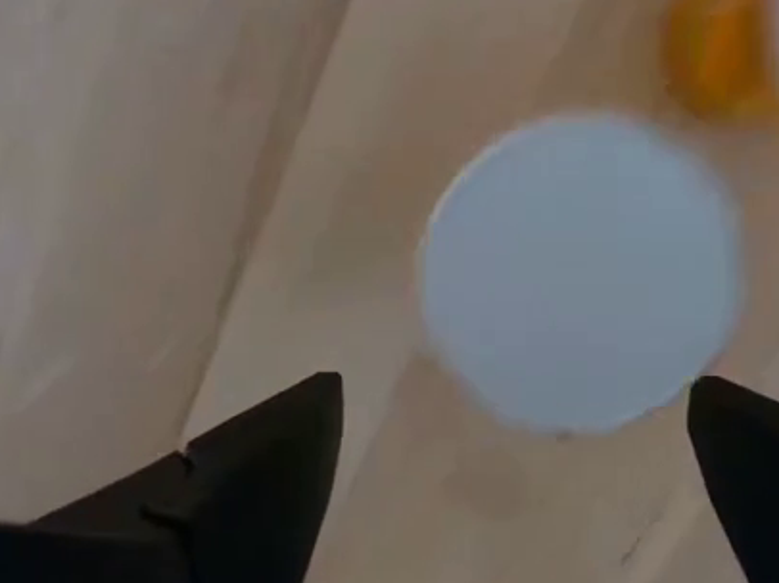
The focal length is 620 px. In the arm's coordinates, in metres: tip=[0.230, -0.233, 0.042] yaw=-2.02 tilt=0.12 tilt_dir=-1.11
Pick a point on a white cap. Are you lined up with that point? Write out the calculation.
White cap: pixel (582, 267)
Spot straight below the gripper: (525, 405)
Offset right in the image ~ 0.006 m
Offset up in the image ~ 0.027 m
Image right, in the arm's axes = (cos(yaw), sin(yaw)) = (cos(-2.02), sin(-2.02)) = (-0.434, -0.901)
Image up, in the arm's axes = (-sin(yaw), cos(yaw)) = (0.901, -0.434)
Move = offset right * image right + offset up * image up = 0.006 * (-0.434, -0.901) + 0.027 * (0.901, -0.434) = (0.022, -0.017) m
Target = tip + move = (0.230, -0.233) + (0.022, -0.017) = (0.252, -0.250) m
Length of the move = sqrt(0.022**2 + (-0.017)**2) = 0.028 m
Lined up (within 0.02 m)? 0.028 >= 0.02, so no
